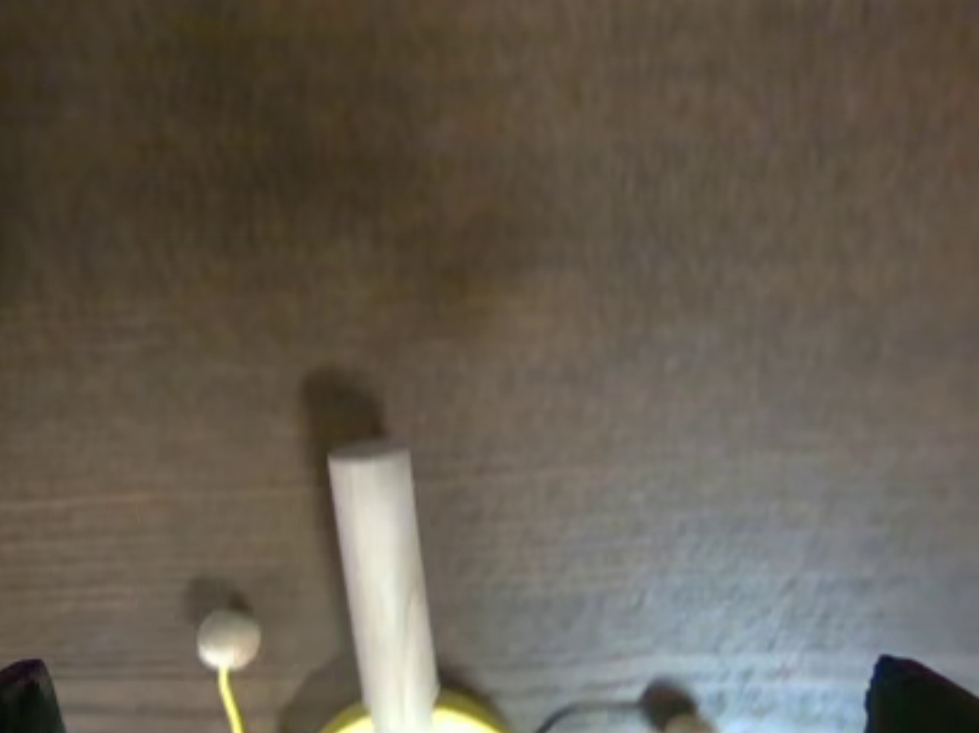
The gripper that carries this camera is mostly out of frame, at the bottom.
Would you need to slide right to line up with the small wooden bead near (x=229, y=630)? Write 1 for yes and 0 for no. 0
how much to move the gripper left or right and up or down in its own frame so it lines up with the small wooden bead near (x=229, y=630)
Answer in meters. left by 0.044 meters, down by 0.036 meters
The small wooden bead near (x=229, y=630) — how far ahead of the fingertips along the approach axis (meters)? about 0.057 meters
